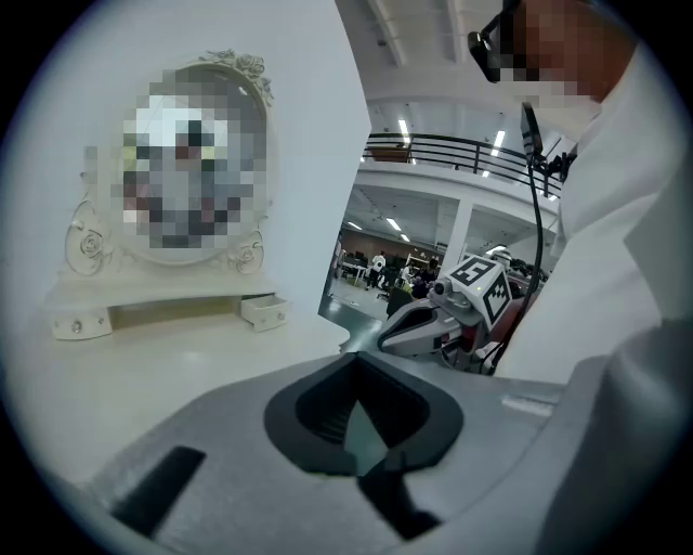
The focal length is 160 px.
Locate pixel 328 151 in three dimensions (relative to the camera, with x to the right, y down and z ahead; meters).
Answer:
(-0.116, -0.723, 0.802)

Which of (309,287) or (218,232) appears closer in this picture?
(218,232)

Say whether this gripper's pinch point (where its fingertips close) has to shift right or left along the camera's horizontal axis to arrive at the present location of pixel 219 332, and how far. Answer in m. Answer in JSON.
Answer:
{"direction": "left", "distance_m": 0.376}

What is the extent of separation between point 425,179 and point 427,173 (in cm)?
9.5

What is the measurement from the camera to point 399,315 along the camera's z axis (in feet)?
0.76

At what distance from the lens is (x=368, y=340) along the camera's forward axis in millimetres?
2135

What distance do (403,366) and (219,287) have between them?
0.57m

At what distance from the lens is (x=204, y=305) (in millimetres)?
459

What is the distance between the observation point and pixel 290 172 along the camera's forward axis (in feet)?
2.17

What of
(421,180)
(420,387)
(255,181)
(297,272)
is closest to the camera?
(420,387)

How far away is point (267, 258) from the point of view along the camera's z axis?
0.72 meters

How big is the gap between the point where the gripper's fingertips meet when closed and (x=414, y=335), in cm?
11.0

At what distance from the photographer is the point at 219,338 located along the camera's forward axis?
359 mm

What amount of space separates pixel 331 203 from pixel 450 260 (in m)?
2.01

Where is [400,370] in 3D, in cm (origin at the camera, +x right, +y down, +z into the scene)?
(2.8, 5.1, 8.0)

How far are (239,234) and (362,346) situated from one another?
186.4 centimetres

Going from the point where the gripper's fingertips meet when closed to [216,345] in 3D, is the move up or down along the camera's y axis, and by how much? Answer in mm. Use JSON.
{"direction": "down", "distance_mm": 123}

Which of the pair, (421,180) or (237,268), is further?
(421,180)

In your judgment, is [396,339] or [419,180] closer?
[396,339]

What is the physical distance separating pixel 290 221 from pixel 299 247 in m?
0.16

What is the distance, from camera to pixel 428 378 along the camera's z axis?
2.71 inches

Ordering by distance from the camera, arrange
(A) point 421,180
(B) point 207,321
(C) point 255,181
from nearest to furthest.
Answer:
1. (B) point 207,321
2. (C) point 255,181
3. (A) point 421,180

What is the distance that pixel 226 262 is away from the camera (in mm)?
515

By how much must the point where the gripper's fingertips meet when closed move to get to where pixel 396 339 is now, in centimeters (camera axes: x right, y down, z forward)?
(5.2, 2.5, 8.2)

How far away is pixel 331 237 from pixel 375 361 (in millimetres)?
1088

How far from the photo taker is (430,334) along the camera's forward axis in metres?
0.18

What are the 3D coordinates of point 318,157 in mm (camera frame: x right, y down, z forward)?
(-162, -645, 763)
